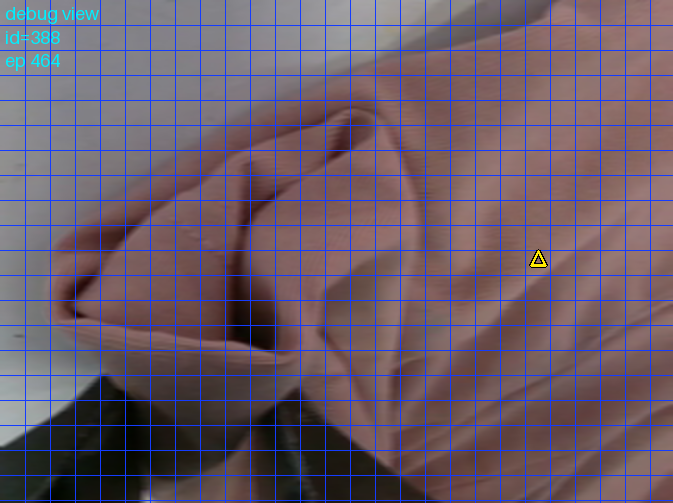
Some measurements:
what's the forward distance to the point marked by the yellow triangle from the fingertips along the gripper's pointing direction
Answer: 2.1 cm
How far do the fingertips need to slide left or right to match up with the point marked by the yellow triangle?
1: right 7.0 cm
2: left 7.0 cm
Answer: 1
